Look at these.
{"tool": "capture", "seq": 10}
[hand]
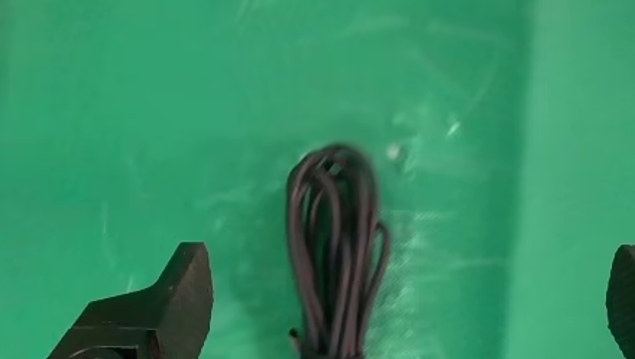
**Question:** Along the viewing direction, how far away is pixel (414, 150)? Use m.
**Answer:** 0.277 m

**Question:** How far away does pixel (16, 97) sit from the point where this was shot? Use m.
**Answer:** 0.303 m

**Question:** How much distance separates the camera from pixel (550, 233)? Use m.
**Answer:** 0.269 m

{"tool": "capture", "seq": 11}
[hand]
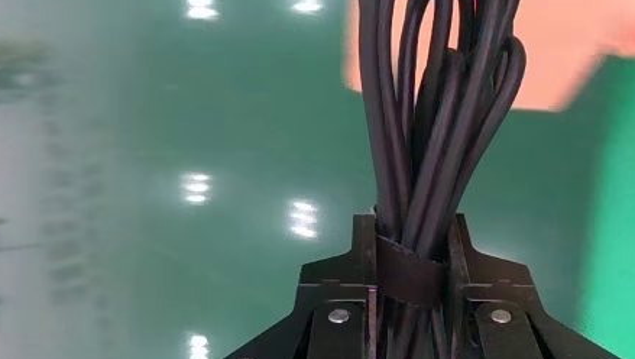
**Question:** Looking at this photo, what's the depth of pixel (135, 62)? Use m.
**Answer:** 0.982 m

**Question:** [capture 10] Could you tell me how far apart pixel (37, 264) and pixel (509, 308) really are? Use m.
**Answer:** 0.219 m

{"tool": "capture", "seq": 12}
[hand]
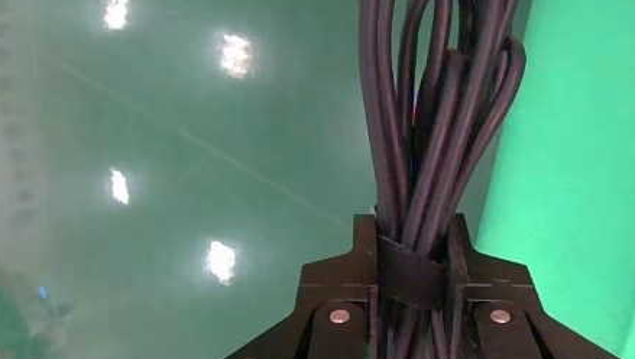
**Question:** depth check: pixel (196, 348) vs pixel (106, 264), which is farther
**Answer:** pixel (106, 264)

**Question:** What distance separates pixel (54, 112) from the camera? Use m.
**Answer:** 0.866 m

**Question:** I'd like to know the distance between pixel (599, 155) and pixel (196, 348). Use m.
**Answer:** 0.535 m

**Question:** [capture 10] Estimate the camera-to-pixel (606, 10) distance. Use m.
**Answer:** 0.264 m

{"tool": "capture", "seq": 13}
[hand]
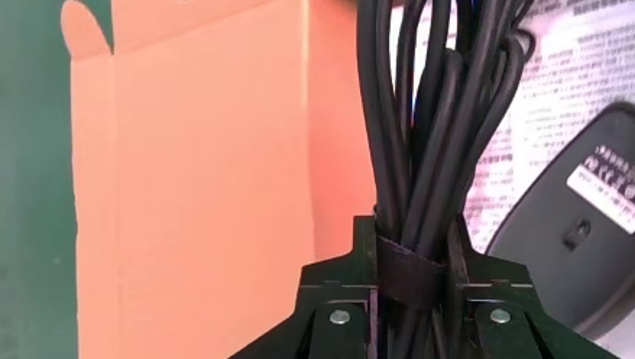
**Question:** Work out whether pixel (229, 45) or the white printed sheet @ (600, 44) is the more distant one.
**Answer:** pixel (229, 45)

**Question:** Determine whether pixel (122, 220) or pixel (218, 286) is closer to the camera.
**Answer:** pixel (218, 286)

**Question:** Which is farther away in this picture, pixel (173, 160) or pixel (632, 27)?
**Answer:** pixel (173, 160)

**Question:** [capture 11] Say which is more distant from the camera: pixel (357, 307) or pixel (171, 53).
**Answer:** pixel (171, 53)

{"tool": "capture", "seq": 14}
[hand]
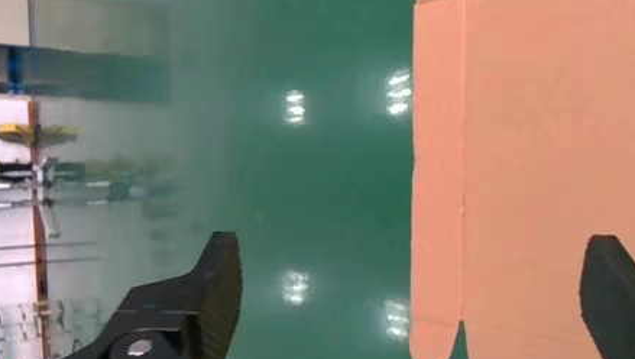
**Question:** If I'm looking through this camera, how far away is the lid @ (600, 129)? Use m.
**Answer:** 0.357 m

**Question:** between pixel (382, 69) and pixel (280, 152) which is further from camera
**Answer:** pixel (280, 152)

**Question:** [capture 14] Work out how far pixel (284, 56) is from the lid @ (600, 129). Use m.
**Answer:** 0.432 m

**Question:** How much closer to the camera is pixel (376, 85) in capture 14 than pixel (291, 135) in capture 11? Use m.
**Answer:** 0.122 m

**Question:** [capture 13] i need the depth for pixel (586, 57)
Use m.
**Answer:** 0.246 m

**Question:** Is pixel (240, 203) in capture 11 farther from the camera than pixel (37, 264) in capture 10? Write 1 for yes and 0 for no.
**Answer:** 1

